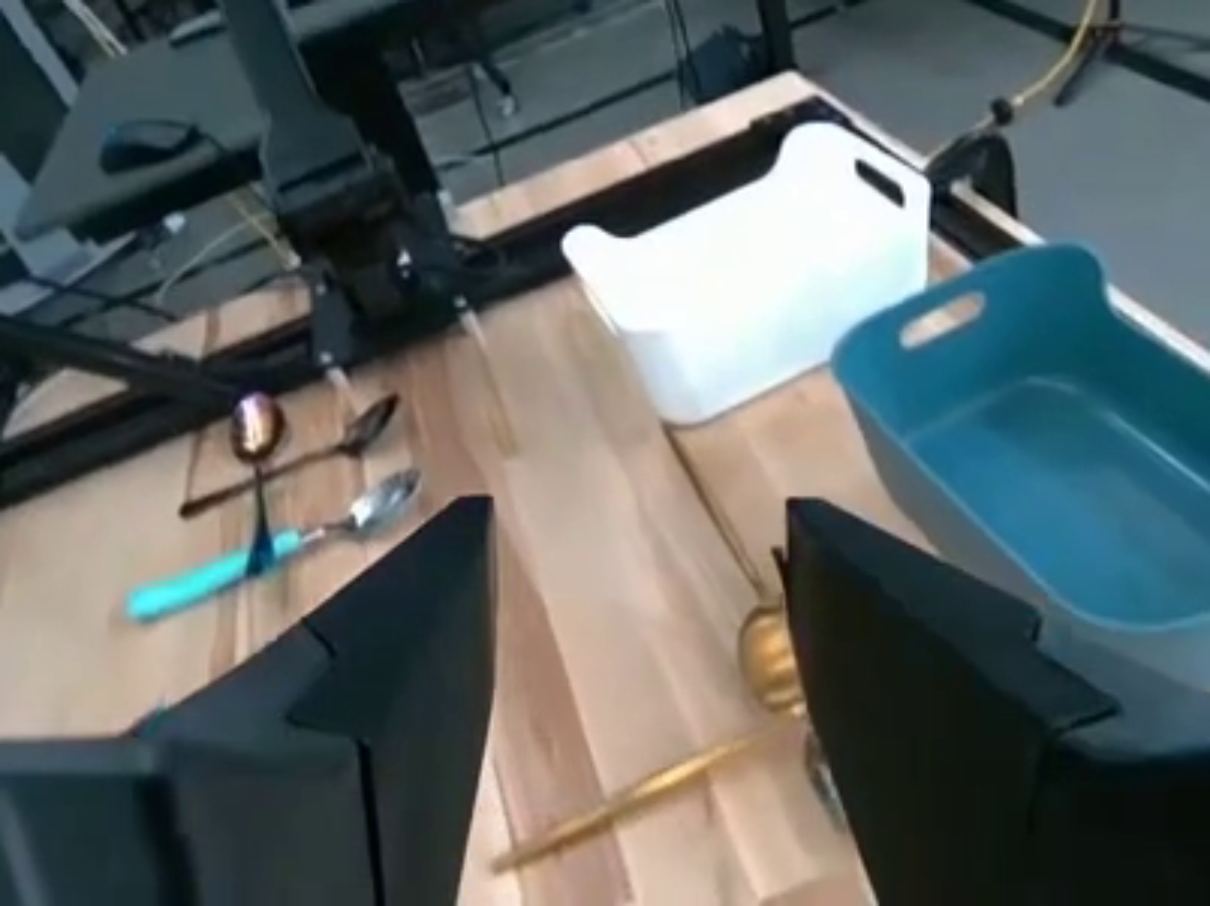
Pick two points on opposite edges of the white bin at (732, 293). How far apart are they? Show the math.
True size ≈ 19.7 cm
Edges: (618, 335), (927, 186)
Size in the image = √((927 - 618)² + (335 - 186)²) = 343 px
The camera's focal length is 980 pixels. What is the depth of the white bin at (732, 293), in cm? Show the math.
Depth = focal length × true size / size in the image = 980 × 19.7 / 343 = 56.3 cm
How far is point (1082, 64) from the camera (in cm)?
234.2
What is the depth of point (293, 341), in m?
0.768
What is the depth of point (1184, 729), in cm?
5.8
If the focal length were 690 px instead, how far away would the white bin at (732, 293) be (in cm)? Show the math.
Depth = focal length × true size / size in the image = 690 × 19.7 / 343 = 39.6 cm
